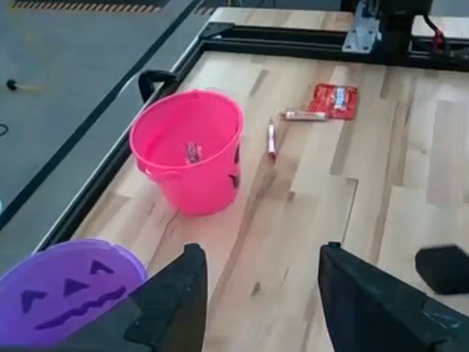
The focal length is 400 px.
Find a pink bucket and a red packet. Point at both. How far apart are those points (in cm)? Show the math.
Pink bucket: pixel (187, 129), depth ~ 58.9 cm
Red packet: pixel (336, 98), depth ~ 67.3 cm
Gap in the image plane ~ 24.9 cm
Depth gap = 67.3 - 58.9 = 8.4 cm
Total distance = sqrt(gap in the image plane**2 + depth gap**2) = sqrt(24.9**2 + 8.4**2) = 26.3 cm
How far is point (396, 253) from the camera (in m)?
0.48
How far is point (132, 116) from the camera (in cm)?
215.6
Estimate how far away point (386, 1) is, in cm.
61.7
